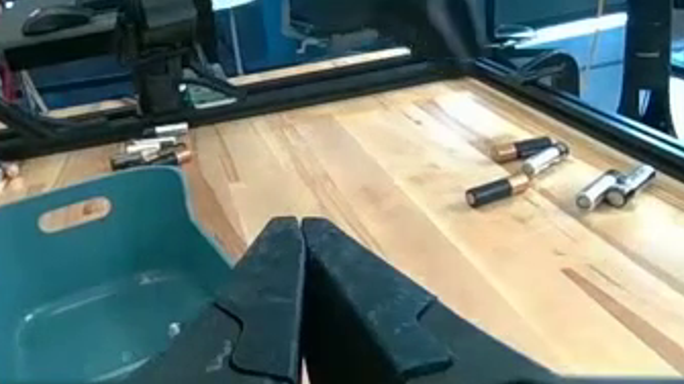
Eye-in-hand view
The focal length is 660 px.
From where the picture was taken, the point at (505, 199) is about 52.7 cm away.
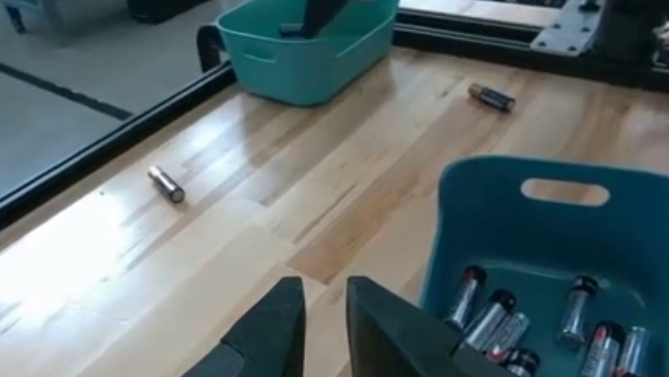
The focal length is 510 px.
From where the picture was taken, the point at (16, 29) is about 346.2 cm away.
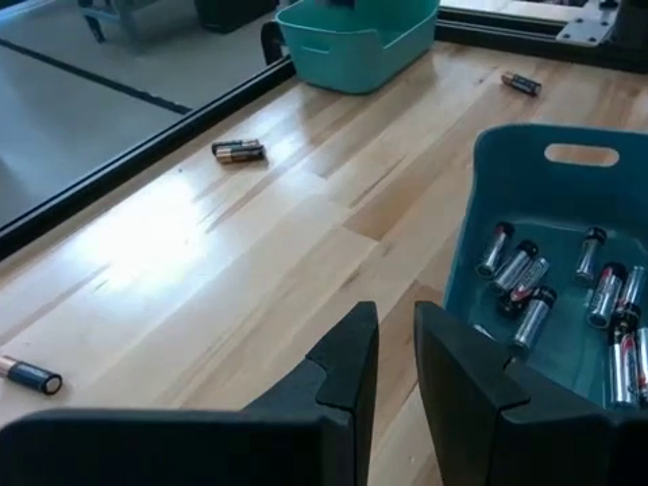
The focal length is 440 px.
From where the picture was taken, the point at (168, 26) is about 355.5 cm away.
